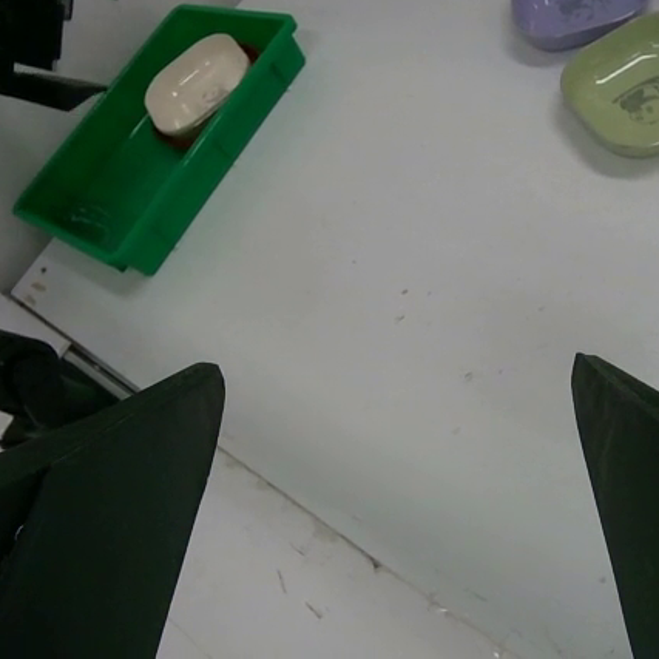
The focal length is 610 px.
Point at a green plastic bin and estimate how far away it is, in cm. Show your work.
Pixel: (118, 195)
Opposite edges: (77, 248), (251, 11)
Size in pixels = sqrt((251 - 77)**2 + (248 - 11)**2) = 294 px
True size ~ 36.6 cm
Distance = focal length * true size / size in pixels = 610 * 36.6 / 294 = 75.9 cm
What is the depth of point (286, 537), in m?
0.49
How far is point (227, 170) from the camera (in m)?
0.73
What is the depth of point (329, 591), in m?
0.46
